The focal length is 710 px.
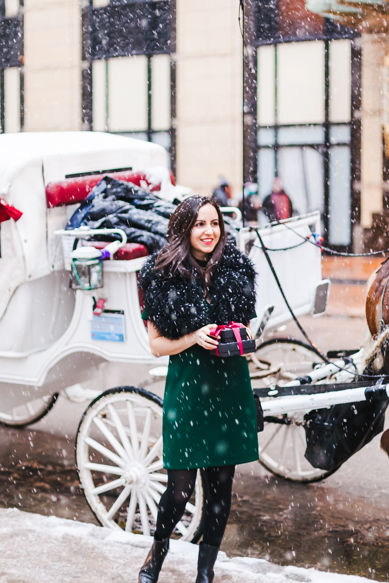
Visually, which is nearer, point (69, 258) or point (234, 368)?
point (234, 368)

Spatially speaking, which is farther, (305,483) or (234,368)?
(305,483)

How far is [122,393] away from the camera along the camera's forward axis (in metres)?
3.88

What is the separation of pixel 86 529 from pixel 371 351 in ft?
5.55

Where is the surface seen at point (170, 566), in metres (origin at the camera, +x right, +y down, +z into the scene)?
(-0.11, 1.26, 3.25)

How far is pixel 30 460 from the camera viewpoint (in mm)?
5105

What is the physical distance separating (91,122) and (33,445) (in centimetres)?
1520

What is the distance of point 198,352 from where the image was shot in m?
2.90

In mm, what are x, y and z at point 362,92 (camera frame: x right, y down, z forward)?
(1031, -1222, 4352)

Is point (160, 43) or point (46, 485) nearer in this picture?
point (46, 485)

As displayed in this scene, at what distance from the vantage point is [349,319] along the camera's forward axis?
32.4 ft

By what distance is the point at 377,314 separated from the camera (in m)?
3.46

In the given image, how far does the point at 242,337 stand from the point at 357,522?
190 cm

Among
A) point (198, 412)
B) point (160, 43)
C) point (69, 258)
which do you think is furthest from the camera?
point (160, 43)

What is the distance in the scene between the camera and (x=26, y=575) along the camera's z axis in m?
3.17

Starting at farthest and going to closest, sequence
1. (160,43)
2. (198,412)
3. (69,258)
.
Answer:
(160,43) > (69,258) > (198,412)

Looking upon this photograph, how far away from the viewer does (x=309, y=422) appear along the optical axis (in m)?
3.87

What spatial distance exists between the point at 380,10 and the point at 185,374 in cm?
196

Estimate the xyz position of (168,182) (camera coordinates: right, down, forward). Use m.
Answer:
(-0.20, -0.83, 5.40)

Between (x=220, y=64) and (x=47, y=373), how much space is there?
47.6 feet

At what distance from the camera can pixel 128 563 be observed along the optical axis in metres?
3.26

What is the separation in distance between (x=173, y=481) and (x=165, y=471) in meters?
1.65

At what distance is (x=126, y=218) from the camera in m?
4.31
